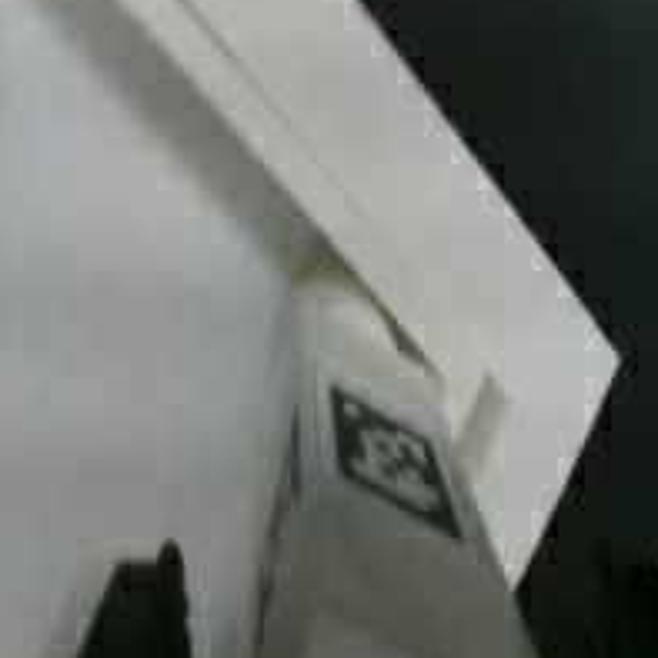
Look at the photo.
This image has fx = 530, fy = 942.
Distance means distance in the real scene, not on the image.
Question: What's the distance between the spot at pixel (252, 449) and the spot at pixel (412, 616)?
Answer: 0.090 meters

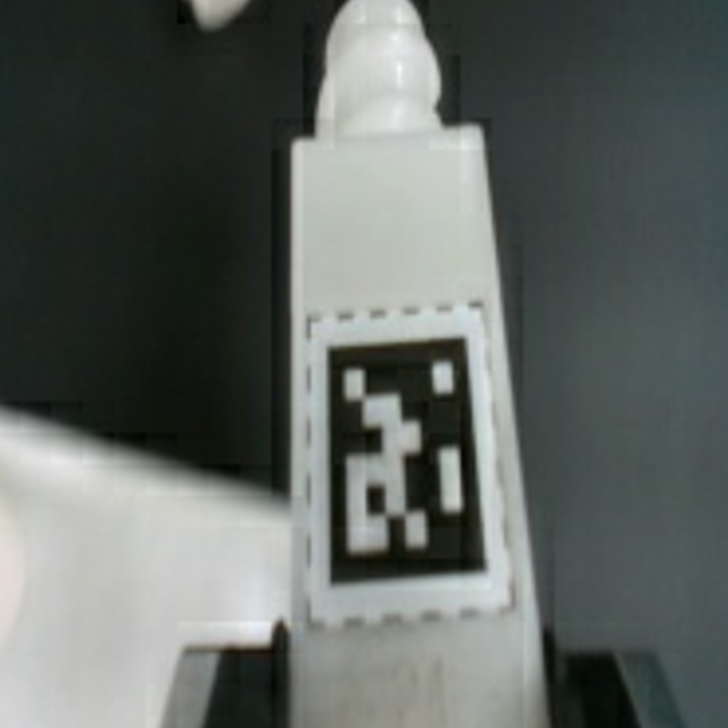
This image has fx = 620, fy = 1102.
Question: What's the distance between the spot at pixel (667, 139) and the spot at pixel (482, 92)?
Answer: 0.064 meters

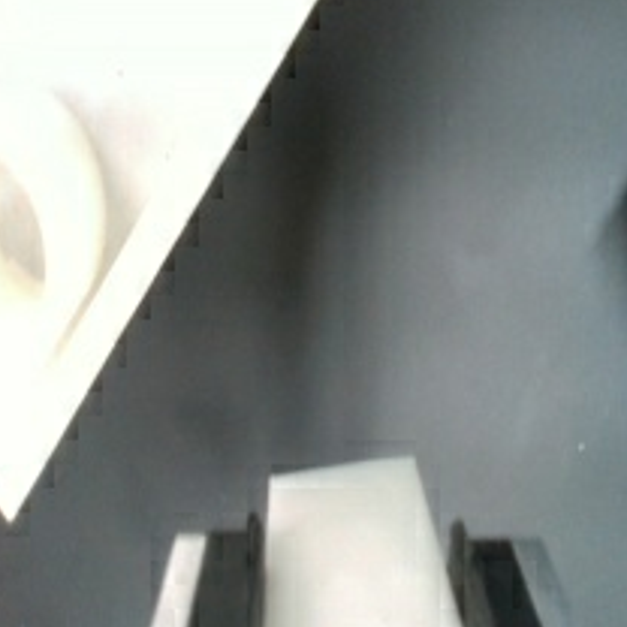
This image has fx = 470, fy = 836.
Question: What's the distance between the spot at pixel (477, 498) and the spot at pixel (125, 146)?
Answer: 0.115 meters

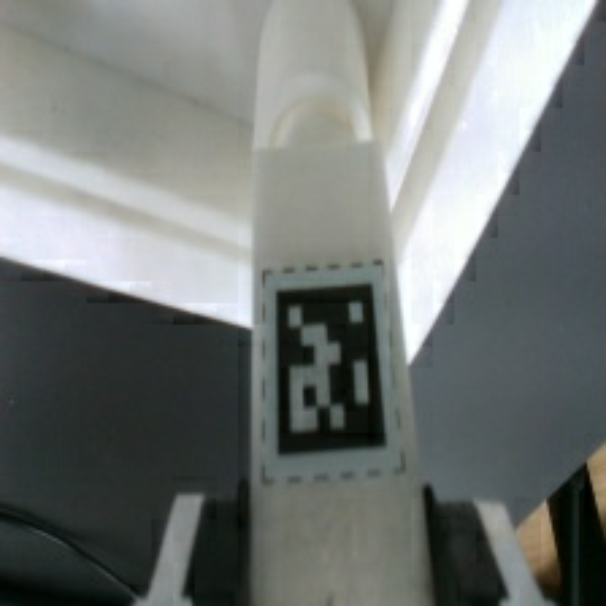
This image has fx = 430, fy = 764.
Question: What's the distance between the spot at pixel (144, 325) and the spot at pixel (431, 353)?
Answer: 0.136 meters

